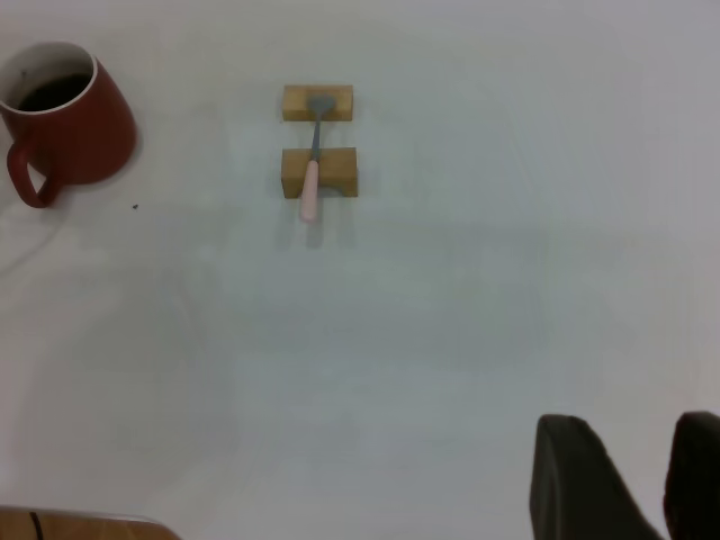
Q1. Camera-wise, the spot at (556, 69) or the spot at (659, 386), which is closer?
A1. the spot at (659, 386)

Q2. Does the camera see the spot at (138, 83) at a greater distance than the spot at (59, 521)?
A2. yes

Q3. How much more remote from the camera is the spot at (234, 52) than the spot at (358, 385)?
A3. 16.1 cm

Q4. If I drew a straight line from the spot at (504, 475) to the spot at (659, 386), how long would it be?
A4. 13.0 cm

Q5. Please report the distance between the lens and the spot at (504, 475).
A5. 45.3 cm

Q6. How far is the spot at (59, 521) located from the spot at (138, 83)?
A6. 38.0 cm

